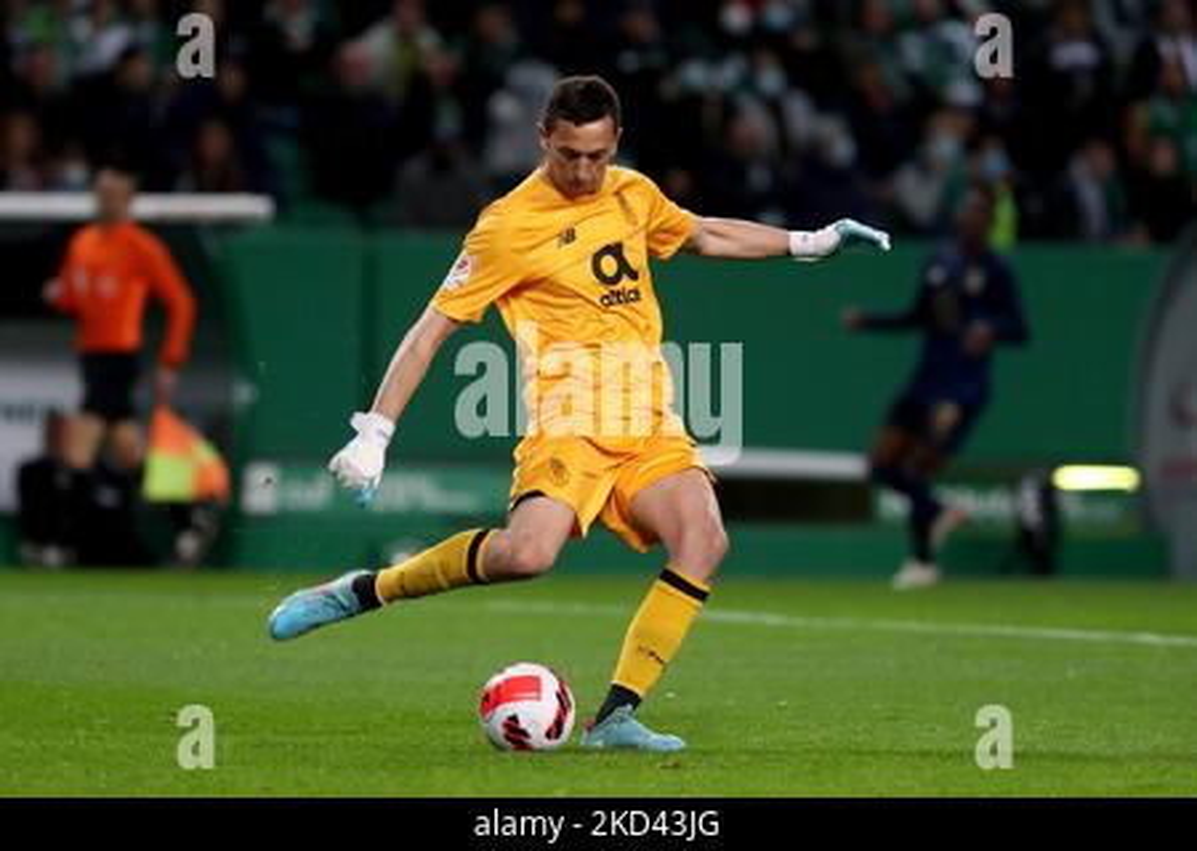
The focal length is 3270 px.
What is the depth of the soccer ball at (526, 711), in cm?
1008.6
